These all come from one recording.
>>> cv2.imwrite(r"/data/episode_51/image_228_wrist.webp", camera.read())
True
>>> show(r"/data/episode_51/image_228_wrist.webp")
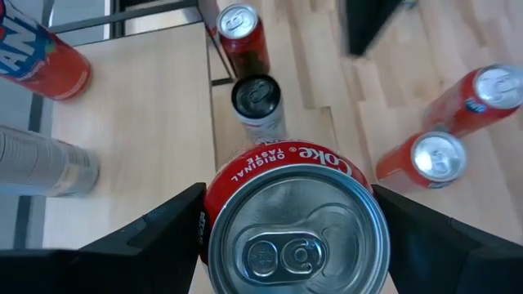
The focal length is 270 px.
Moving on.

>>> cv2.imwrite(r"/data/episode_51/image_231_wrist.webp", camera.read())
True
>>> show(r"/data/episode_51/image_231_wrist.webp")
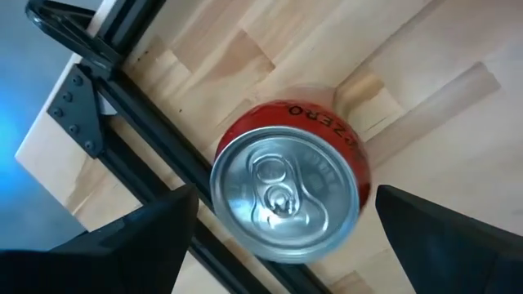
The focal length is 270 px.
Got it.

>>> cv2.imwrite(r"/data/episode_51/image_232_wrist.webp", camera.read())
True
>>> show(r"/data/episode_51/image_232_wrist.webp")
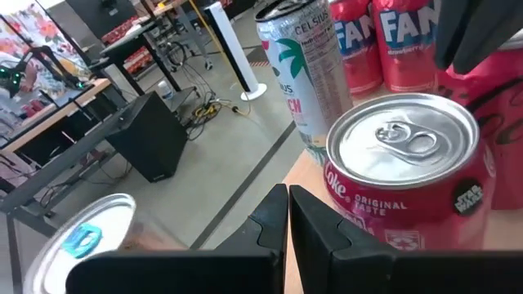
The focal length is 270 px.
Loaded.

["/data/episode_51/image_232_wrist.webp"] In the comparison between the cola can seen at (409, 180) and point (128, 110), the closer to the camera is the cola can seen at (409, 180).
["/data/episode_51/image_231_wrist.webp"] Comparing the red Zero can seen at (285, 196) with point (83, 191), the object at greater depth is point (83, 191).
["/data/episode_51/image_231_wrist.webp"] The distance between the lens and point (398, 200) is 0.091 m.
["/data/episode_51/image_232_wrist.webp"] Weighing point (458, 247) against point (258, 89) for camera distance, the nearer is point (458, 247).
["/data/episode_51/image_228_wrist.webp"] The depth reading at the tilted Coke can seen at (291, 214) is 0.077 m.
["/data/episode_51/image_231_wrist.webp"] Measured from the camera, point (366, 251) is 0.223 m away.
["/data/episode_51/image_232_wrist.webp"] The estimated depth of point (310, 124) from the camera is 0.236 m.
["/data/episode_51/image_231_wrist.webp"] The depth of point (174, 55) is 0.210 m.
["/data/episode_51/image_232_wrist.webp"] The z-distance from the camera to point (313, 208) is 0.081 m.
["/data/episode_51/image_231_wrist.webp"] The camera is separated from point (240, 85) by 0.204 m.
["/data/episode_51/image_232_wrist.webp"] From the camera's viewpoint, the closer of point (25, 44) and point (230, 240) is point (230, 240).
